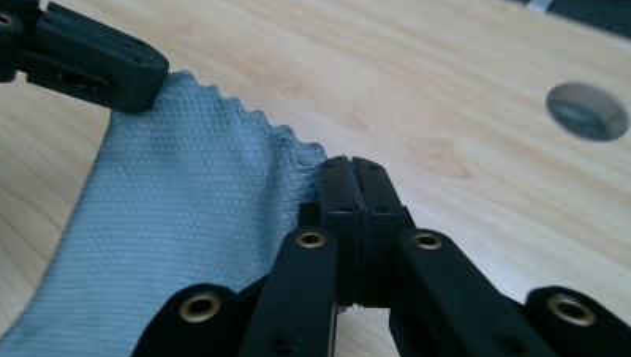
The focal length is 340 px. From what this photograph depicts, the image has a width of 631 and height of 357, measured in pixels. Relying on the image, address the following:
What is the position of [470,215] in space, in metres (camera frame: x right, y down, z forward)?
(0.086, 0.021, 0.189)

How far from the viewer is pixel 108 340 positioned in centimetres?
14.6

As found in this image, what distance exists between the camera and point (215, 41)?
26.1cm

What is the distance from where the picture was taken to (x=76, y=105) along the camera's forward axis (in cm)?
23.6

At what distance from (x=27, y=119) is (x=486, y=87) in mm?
311

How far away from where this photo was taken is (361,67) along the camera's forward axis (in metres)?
0.243

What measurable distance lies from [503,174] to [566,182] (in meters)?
0.036

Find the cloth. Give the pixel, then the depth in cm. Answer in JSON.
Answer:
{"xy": [176, 223], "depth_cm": 13.4}

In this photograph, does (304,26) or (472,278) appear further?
(304,26)

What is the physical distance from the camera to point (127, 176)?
0.125 metres

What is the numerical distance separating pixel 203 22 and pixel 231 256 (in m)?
0.213

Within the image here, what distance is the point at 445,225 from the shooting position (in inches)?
7.34

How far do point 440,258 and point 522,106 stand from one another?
0.664ft

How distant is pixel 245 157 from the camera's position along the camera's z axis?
0.121 metres

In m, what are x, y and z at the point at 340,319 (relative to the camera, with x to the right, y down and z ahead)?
(0.012, 0.068, 0.165)

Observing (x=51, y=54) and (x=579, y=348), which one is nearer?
(x=579, y=348)

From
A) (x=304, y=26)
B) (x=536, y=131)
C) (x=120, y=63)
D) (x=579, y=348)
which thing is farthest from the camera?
(x=304, y=26)

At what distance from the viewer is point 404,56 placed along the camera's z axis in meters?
0.247
